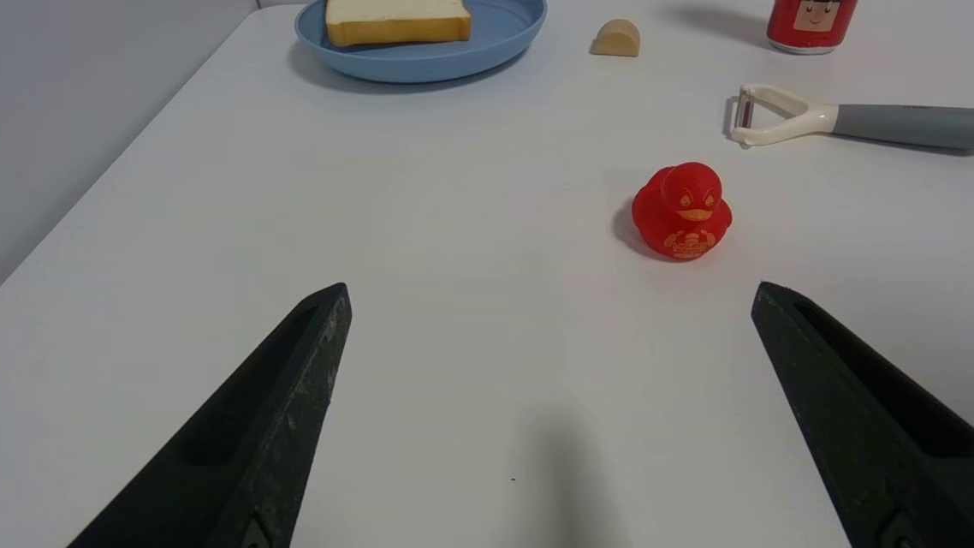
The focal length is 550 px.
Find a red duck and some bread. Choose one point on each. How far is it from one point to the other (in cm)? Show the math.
Red duck: pixel (681, 212), depth ≈ 23.8 cm
Bread: pixel (426, 28), depth ≈ 43.8 cm
Gap in the image plane ≈ 23.0 cm
Depth gap = 43.8 − 23.8 = 20.0 cm
Straight-line distance = √(gap in the image plane² + depth gap²) = √(23.0² + 20.0²) = 30.5 cm
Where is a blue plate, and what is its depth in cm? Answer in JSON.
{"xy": [426, 65], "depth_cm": 38.0}
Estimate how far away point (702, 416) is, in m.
0.199
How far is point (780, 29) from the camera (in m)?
0.417
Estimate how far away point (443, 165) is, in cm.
32.4
